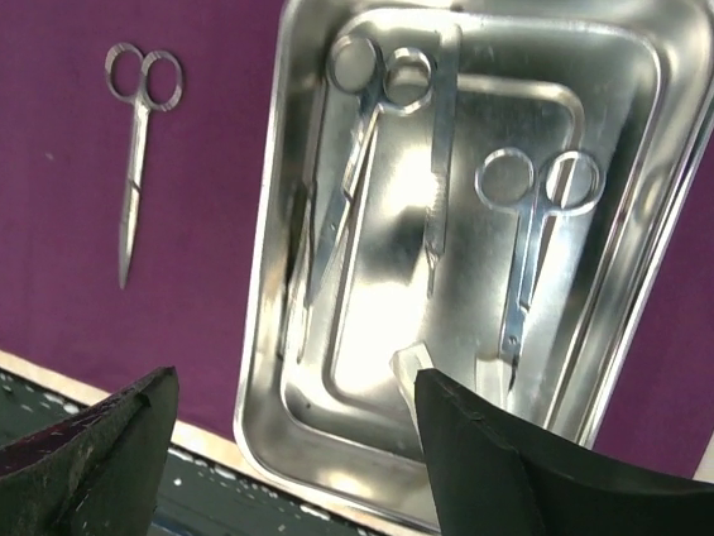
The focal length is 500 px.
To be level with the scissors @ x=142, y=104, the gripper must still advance 18 centimeters.
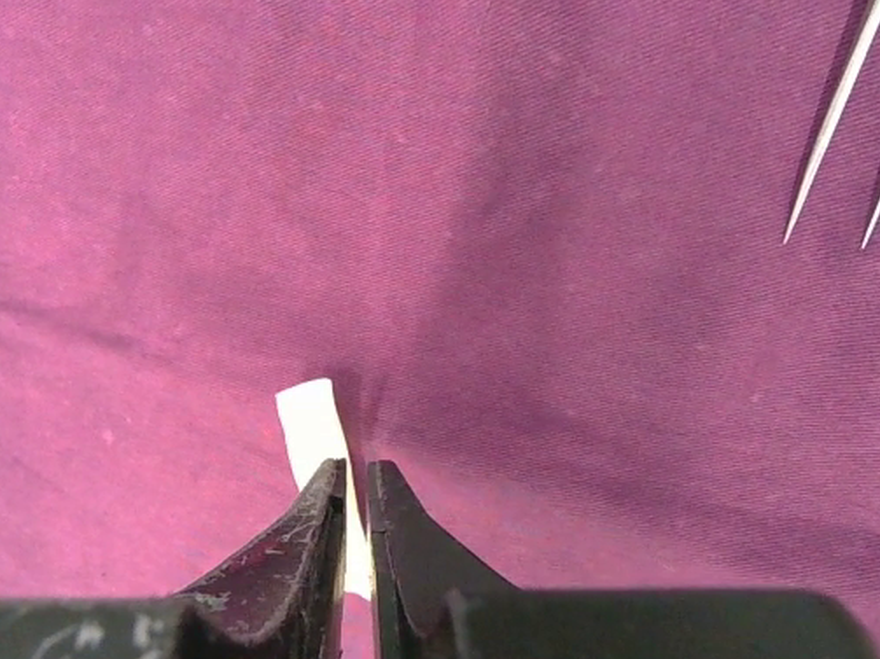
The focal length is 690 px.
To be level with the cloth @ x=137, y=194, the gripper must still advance 6 centimeters.
